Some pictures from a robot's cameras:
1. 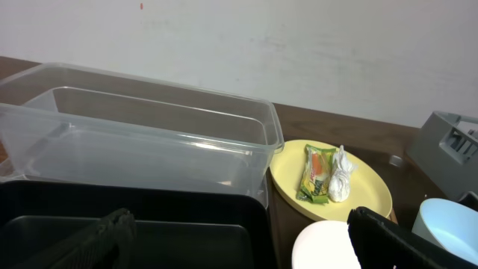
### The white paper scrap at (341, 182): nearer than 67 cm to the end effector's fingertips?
Yep.

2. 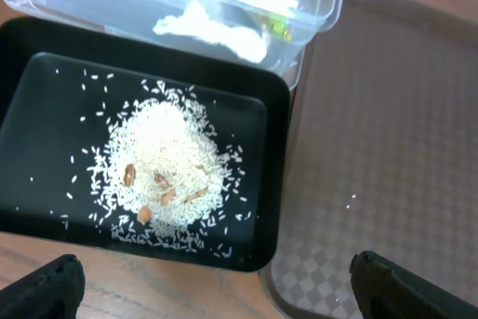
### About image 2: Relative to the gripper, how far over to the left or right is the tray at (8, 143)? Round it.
Left 19 cm.

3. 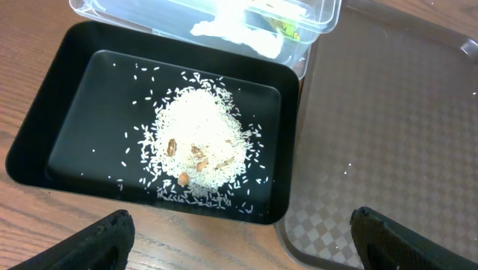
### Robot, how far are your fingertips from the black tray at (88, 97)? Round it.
About 28 cm.

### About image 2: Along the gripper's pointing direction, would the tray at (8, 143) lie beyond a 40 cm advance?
Nope.

